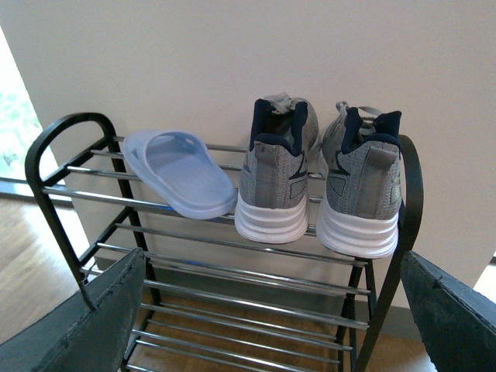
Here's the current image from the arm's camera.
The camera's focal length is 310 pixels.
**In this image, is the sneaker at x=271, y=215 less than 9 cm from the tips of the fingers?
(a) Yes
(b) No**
b

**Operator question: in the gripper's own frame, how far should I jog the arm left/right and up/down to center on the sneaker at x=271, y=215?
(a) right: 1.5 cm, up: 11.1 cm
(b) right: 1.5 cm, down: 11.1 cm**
b

